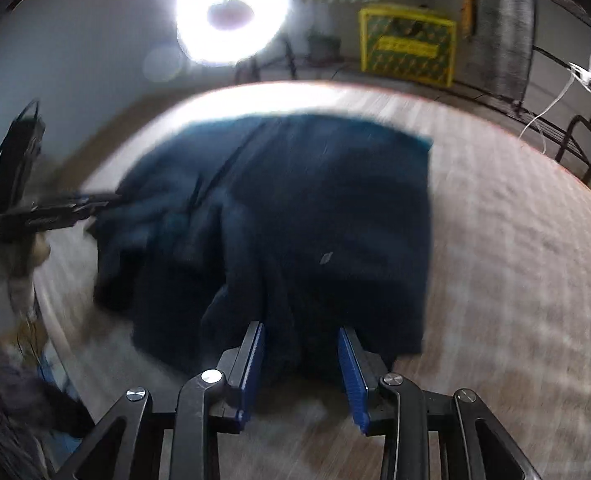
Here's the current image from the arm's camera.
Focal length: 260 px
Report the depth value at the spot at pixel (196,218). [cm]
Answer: 19.9
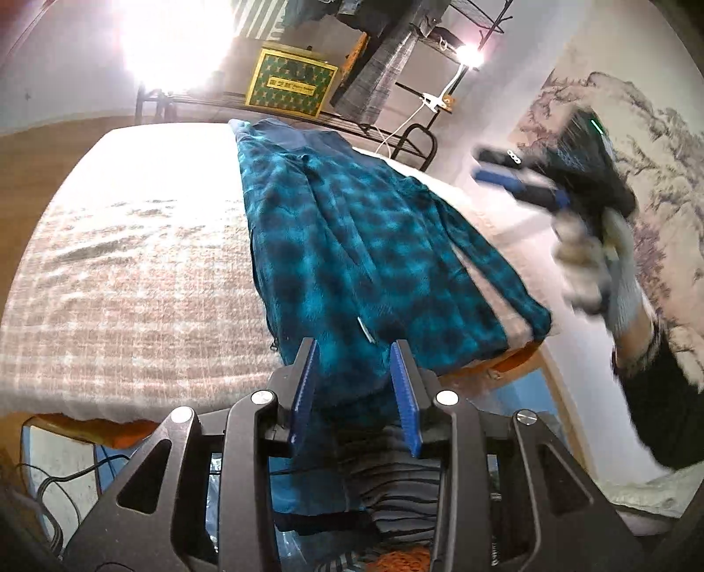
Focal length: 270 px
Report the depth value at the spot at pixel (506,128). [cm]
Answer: 126.8
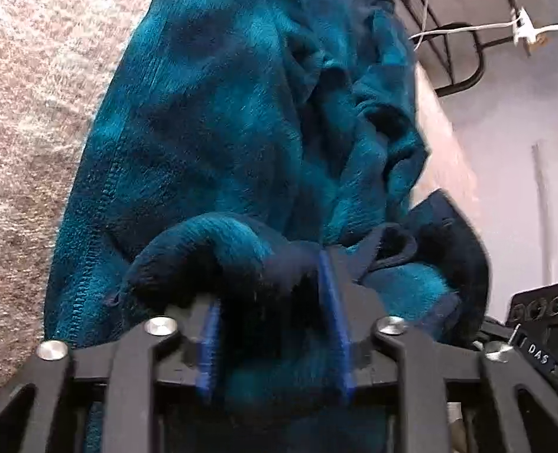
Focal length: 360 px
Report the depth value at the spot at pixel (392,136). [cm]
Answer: 25.6
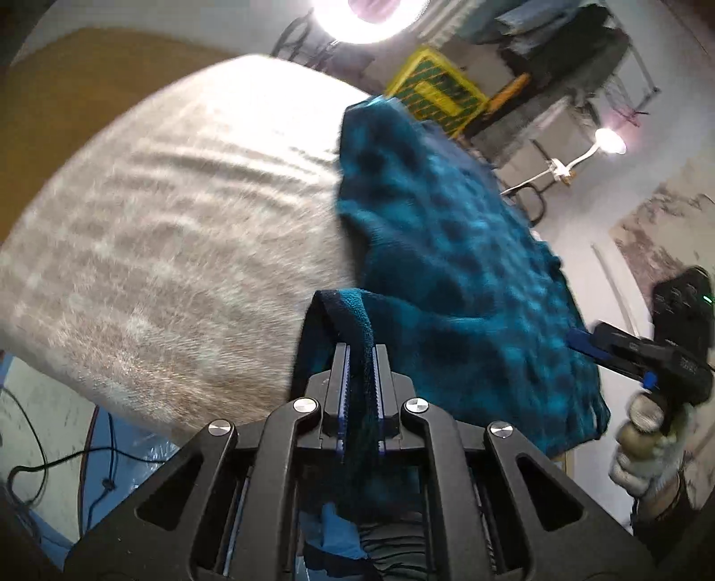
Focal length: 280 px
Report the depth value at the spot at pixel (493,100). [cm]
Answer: 89.0
